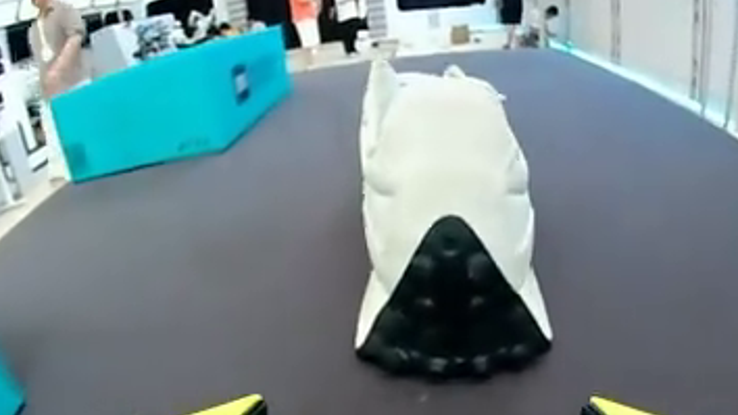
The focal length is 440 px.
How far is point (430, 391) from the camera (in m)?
0.185
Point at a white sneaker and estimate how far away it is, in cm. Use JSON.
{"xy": [451, 217], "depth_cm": 15.2}
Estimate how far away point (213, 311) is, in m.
0.243
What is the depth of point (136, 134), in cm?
50.0
